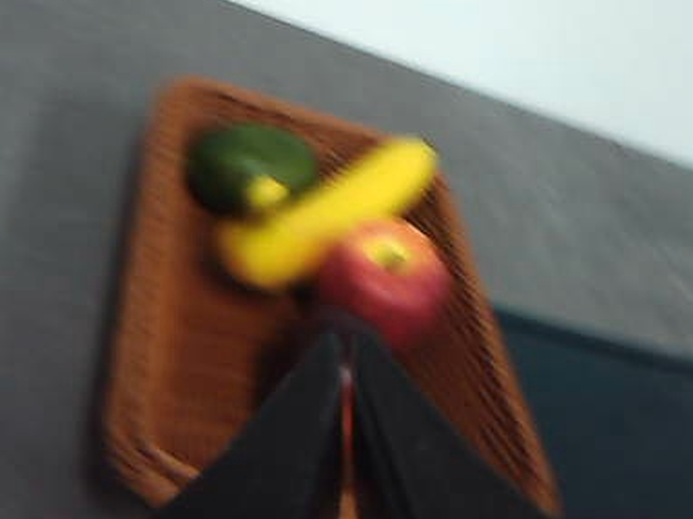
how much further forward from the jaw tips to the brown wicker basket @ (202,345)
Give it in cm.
I'd say 25.1 cm.

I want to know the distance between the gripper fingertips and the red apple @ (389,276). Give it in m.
approx 0.294 m

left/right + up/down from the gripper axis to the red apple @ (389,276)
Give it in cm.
In gripper coordinates, pointing the fingers straight at the red apple @ (389,276) calls for a shift of 2.0 cm to the right and 12.9 cm down.

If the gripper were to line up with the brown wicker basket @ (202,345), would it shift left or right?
Left, as far as I can tell.

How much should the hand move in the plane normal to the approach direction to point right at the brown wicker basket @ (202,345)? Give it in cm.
The gripper should go 7.4 cm to the left and 16.1 cm down.

